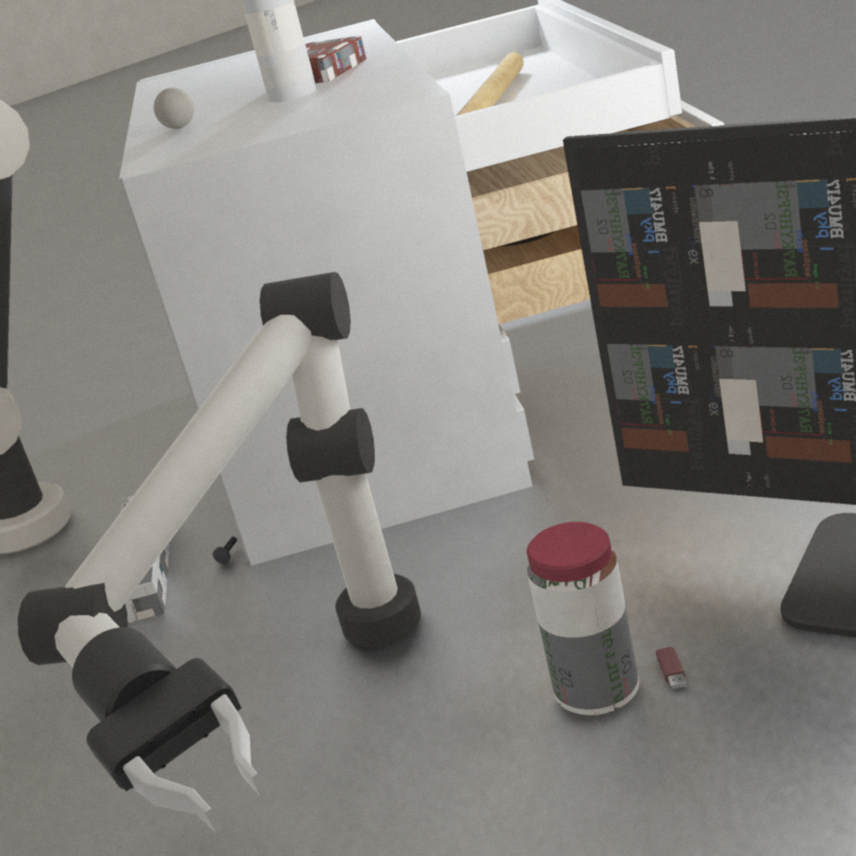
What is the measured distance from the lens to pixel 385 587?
3.836 ft

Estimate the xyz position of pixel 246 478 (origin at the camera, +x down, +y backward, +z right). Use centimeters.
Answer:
(5.2, -131.2, -18.5)

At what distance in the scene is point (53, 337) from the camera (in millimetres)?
2151

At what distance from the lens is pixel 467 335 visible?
128.8 centimetres

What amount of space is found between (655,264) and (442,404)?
0.330 m

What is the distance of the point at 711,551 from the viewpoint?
1.195 metres

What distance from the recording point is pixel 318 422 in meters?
1.097

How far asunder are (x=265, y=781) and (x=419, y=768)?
129 millimetres

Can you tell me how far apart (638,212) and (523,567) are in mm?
375

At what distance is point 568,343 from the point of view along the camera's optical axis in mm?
1677

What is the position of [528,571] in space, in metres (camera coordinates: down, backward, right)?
(0.112, -1.003, 0.078)

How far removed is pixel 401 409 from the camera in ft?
4.296

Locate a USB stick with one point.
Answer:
[671,667]

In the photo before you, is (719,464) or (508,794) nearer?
(508,794)

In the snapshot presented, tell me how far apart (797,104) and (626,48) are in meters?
1.203

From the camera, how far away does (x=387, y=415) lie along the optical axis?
1310 millimetres

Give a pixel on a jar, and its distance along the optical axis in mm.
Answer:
(582,618), 981 mm

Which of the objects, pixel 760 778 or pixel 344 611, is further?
pixel 344 611
